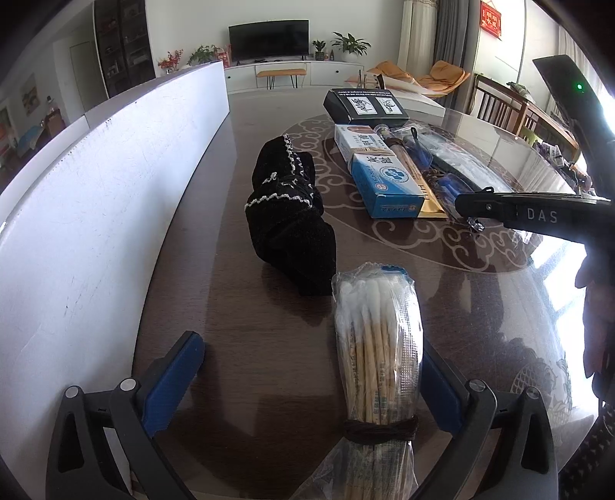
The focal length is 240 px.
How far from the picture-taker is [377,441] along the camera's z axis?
6.9 cm

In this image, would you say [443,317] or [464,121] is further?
[464,121]

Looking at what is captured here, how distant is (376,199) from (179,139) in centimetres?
17.5

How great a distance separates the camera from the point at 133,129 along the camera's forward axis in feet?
0.334

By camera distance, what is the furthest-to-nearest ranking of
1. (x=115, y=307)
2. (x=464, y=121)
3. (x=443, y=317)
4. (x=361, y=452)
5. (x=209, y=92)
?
(x=464, y=121) → (x=209, y=92) → (x=443, y=317) → (x=115, y=307) → (x=361, y=452)

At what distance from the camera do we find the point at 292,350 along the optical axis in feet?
0.381

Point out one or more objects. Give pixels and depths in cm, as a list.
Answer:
- cotton swab pack (379,339): 8.7 cm
- black trimmed cloth (288,219): 11.3 cm

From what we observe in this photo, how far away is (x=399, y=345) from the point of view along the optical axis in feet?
0.278

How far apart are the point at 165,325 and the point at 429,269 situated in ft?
0.565

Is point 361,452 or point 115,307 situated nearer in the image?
point 361,452

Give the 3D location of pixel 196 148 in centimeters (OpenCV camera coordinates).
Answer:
(-11.0, -12.5, 21.2)

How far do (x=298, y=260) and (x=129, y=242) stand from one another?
101 mm

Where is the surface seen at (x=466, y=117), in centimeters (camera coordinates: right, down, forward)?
(44.7, -40.3, 42.7)

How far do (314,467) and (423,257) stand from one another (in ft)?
0.473

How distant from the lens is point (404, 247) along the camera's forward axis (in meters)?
0.155

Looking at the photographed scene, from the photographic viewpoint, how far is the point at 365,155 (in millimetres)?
185

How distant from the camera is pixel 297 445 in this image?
0.088 metres

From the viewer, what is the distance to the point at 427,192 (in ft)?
0.600
